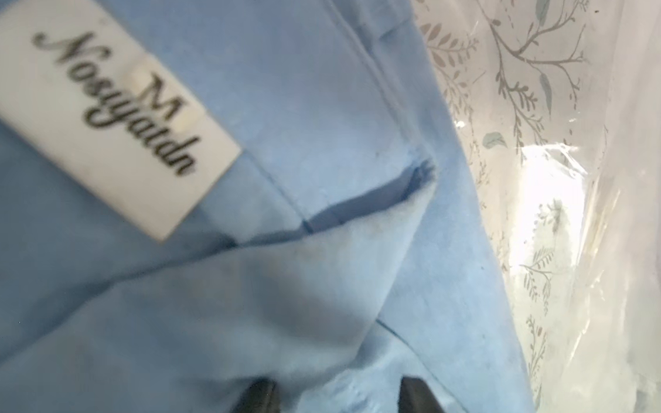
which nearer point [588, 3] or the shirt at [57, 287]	shirt at [57, 287]
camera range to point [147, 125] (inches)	2.7
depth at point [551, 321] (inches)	9.3
